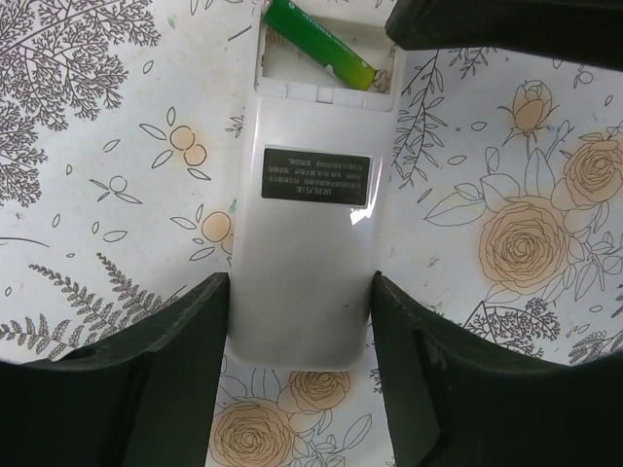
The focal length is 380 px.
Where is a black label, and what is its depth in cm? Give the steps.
Location: (297, 175)
Edges: (263, 172), (367, 181)
Apparent size = √((367 − 263)² + (181 − 172)²) = 104 px
True size ≈ 3.6 cm
Depth = focal length × true size / apparent size = 380 × 3.6 / 104 = 13.2 cm
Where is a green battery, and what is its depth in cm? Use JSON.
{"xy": [282, 15], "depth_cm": 12.2}
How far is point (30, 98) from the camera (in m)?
0.142
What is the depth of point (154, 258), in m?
0.155
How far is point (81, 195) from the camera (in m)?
0.149
